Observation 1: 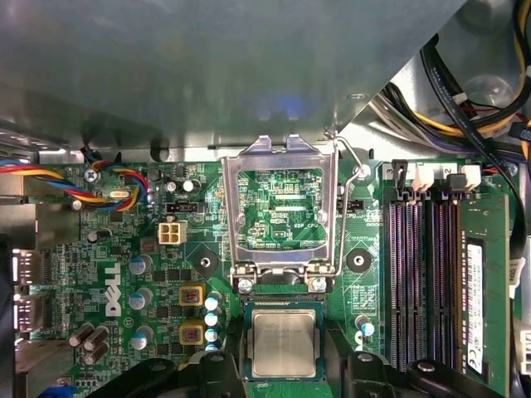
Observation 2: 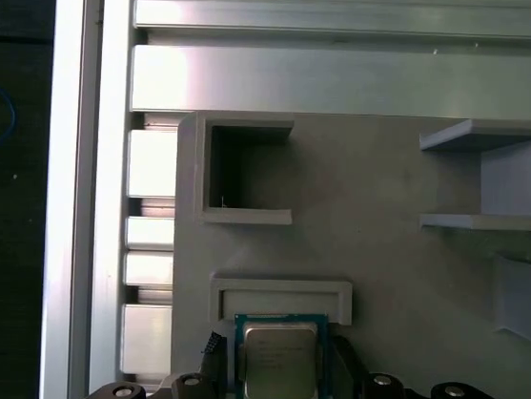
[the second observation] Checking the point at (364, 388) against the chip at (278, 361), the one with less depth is the point at (364, 388).
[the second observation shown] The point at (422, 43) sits 17.8 cm from the camera.
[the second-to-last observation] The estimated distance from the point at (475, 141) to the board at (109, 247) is 18.1 cm.
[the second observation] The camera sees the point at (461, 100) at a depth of 17.6 cm.
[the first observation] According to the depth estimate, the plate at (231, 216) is 14.6 cm from the camera.
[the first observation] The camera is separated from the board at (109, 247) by 16.3 cm.
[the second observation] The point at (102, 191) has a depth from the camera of 17.1 cm.
